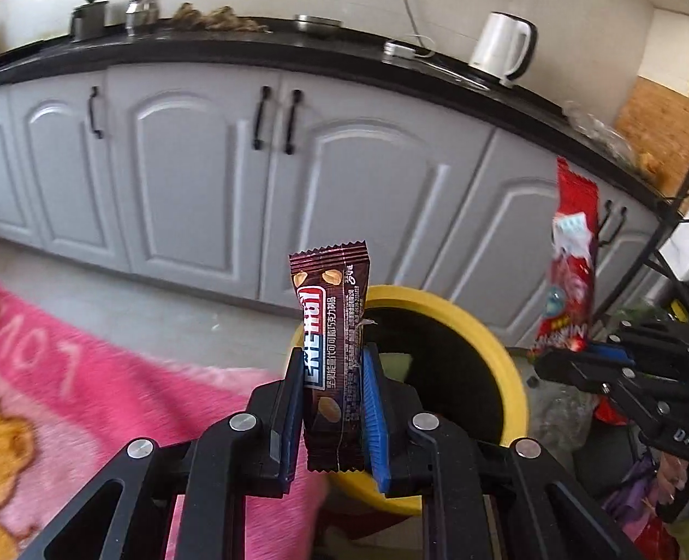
Query: What is the true 3D distance from the point at (47, 284) to the point at (136, 175)?
A: 0.430 m
B: 0.624 m
C: 0.905 m
Result: B
Query: Give me the direct distance from the point at (290, 64) to the point at (513, 95).
A: 0.673 m
B: 0.309 m
Result: A
Query: What distance separates the point at (47, 284) from the camera?
A: 0.814 m
B: 1.402 m
Result: A
Query: From this vantage point, how far off is the point at (66, 232)?
A: 0.750 m
B: 0.362 m
C: 0.175 m
D: 0.085 m
Result: A
Query: Could you work out the distance between the point at (174, 114) and the point at (534, 147)?
A: 1.508 m
B: 0.704 m
C: 3.231 m
Result: B
